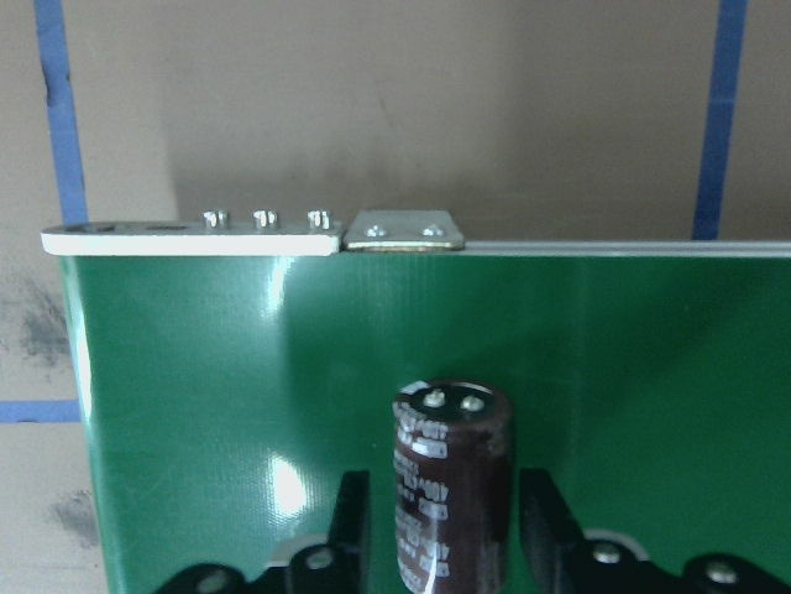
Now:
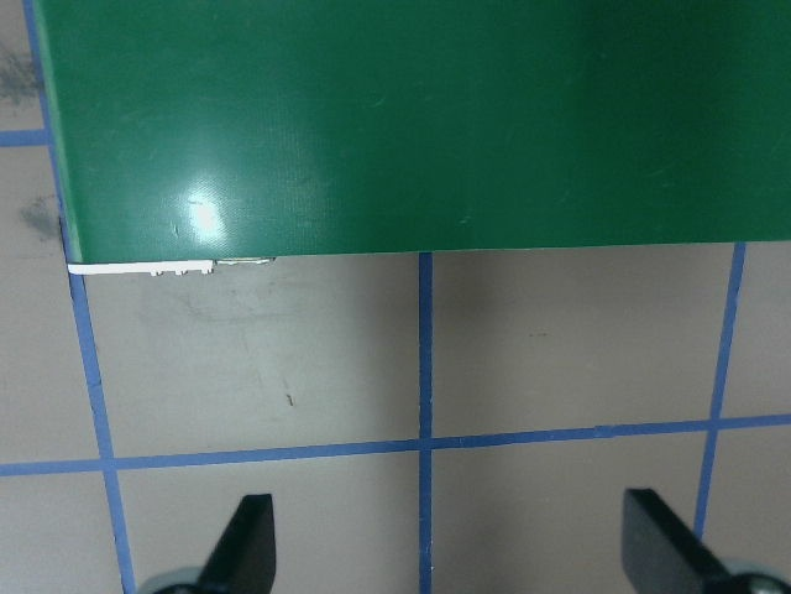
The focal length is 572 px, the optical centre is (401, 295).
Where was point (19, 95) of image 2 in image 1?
[54, 353]
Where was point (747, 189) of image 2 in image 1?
out of view
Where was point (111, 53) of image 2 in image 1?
[197, 385]
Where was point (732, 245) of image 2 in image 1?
out of view
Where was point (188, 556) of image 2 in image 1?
out of view
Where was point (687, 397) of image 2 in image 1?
out of view
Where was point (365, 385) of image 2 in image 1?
out of view
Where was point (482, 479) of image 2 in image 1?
out of view
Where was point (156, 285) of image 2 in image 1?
out of view
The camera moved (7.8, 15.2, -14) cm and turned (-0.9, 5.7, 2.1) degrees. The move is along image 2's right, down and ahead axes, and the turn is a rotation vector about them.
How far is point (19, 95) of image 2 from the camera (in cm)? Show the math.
Match in image 1: (54, 353)
Lens distortion: small
Without the rotation = (54, 353) rotated by (0.9, -5.7, -2.1) degrees = (-26, 362)
Disparity in y = 362 − 95 = 267 px
Pixels from centre = 362 − 295 = 67 px
Depth = (focal length × move down − pixels from centre × move ahead) ÷ disparity = (572 × 15.2 − 67 × (-14)) ÷ 267 = (8694.4 − (-938)) ÷ 267 = 9632.4 ÷ 267 = 36.1 cm
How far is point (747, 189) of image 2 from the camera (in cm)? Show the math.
Match in image 1: out of view, so can't triangulate
Estimated depth ≈ 35.2 cm
